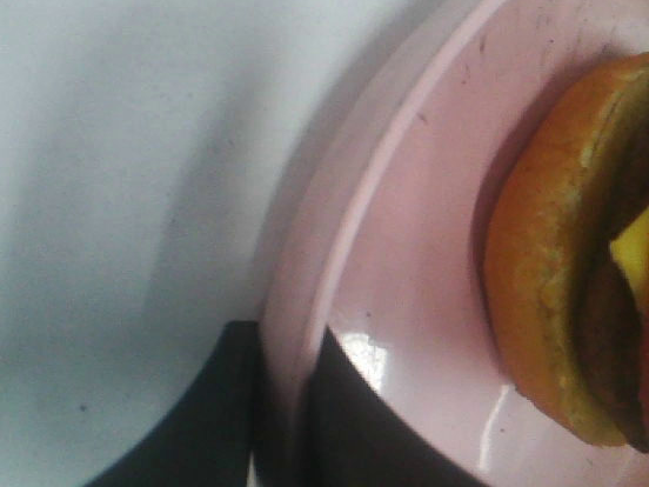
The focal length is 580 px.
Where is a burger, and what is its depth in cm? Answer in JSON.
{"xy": [555, 257], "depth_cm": 13.2}
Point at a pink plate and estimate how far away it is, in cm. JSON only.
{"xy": [414, 292], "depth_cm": 13.7}
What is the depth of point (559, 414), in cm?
14.1
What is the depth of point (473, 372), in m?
0.149
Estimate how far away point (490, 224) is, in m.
0.147
